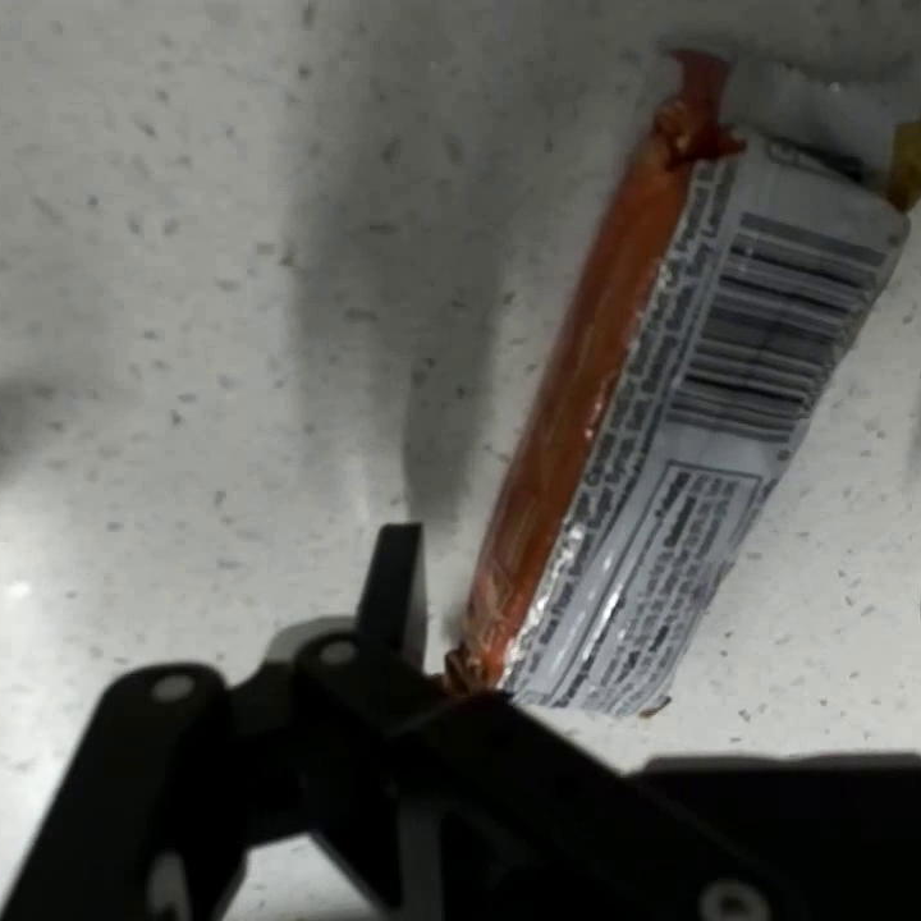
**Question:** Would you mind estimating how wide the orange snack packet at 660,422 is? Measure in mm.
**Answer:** About 42 millimetres, judging by the image.

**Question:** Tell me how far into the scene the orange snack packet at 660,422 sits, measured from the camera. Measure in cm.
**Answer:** Estimated at 13.8 centimetres.

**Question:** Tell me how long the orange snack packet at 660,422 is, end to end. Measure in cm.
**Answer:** around 10.9 centimetres

